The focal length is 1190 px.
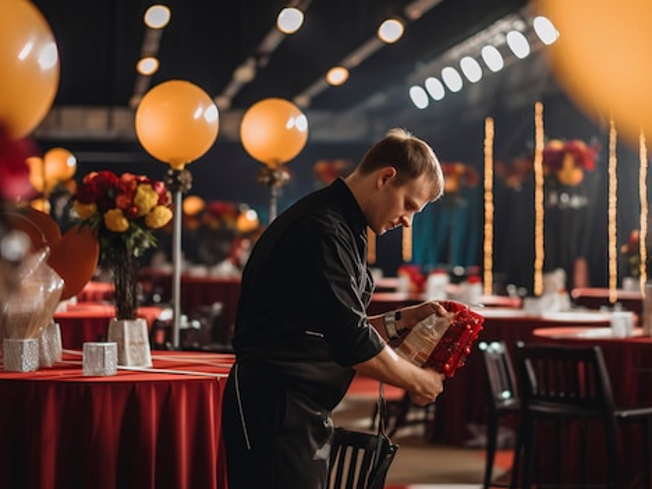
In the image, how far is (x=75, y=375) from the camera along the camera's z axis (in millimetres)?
3500

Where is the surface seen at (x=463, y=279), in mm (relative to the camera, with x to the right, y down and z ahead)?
(1680, 427, 14487)

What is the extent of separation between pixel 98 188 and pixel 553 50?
3.37 m

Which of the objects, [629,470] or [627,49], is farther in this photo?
[629,470]

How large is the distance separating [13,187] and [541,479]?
4767 millimetres

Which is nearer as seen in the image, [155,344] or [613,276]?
[155,344]

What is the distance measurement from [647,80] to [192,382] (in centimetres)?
278

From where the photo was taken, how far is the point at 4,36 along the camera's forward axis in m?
2.55

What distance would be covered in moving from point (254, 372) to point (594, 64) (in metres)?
1.91

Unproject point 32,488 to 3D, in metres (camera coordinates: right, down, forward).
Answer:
(-0.80, 0.66, 3.27)

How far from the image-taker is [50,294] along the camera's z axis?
12.2 ft

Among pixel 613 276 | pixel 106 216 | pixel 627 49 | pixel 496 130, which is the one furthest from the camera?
pixel 496 130

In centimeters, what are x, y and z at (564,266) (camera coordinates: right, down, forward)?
(275, 26, 1357)

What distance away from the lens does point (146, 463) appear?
332cm

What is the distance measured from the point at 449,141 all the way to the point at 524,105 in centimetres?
366

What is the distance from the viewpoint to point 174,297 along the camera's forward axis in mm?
5396

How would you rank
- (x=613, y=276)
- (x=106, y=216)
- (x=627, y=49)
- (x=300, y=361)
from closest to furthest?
(x=627, y=49)
(x=300, y=361)
(x=106, y=216)
(x=613, y=276)

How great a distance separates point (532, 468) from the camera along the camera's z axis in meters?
5.51

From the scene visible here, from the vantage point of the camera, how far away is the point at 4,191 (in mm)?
1444

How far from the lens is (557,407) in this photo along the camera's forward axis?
5173 mm

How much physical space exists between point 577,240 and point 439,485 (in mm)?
7803

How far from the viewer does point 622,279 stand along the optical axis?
1219cm

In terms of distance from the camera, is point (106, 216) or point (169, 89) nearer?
point (106, 216)
